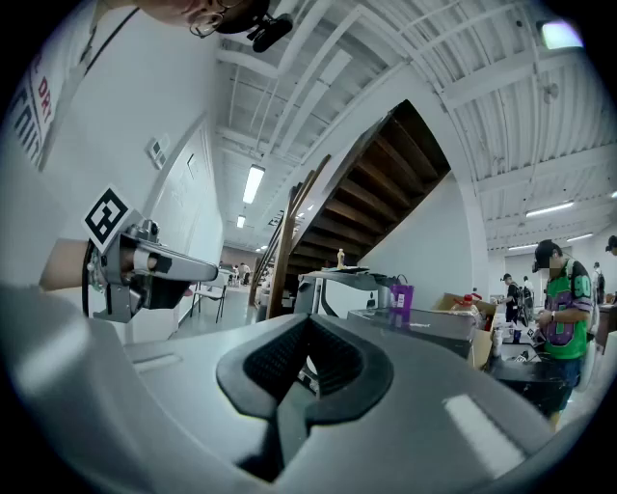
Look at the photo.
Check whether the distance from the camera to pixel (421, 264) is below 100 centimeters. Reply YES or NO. NO
